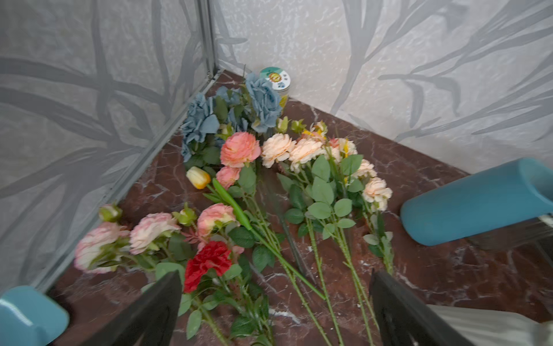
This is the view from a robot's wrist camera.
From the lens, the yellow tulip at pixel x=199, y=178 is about 0.366 m away.
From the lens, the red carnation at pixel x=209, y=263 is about 0.255 m away.
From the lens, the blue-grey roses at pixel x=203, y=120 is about 0.366 m away.
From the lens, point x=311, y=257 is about 0.380 m away.
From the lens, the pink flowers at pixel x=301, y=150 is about 0.364 m away.
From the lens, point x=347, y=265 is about 0.380 m away.
